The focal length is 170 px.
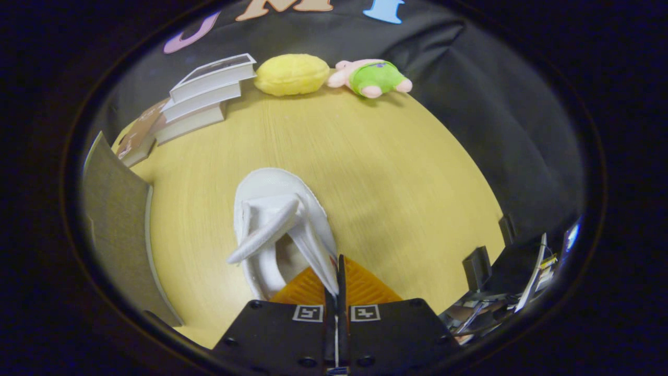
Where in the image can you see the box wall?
[117, 219]

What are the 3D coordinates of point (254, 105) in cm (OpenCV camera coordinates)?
(-16.7, -20.7, 27.2)

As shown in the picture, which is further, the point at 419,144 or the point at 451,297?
the point at 419,144

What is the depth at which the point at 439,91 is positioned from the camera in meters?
0.579

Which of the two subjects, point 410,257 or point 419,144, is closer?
point 410,257

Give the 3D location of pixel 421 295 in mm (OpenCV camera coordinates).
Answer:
(116, 159, 175)

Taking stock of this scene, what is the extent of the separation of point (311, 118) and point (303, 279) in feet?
0.938

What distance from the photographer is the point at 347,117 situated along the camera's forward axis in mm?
300

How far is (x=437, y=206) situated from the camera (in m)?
0.249

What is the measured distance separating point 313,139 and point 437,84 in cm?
81.7

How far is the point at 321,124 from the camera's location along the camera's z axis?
278 mm

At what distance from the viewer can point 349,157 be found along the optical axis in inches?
10.14

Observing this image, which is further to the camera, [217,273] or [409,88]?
[409,88]

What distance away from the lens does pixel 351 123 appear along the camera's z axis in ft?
0.965

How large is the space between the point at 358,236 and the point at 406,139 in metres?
0.242

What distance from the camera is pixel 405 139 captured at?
309mm

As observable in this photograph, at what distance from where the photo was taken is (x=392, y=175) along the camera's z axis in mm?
259

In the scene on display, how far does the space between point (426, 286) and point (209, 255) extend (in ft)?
0.954
